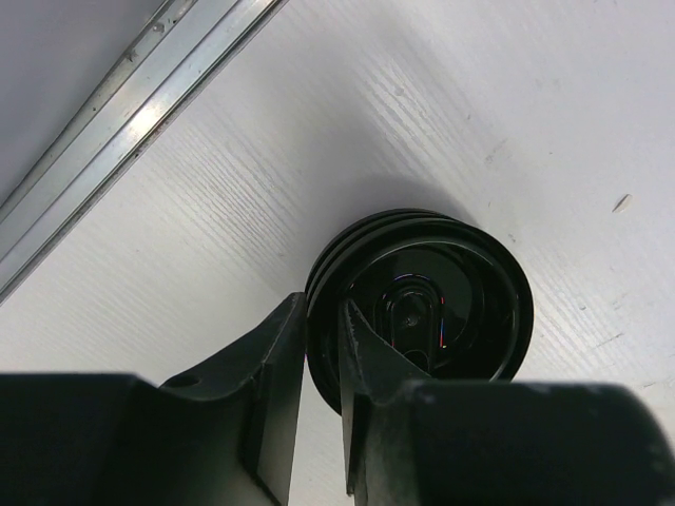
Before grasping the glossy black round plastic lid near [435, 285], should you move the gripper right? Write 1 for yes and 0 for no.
1
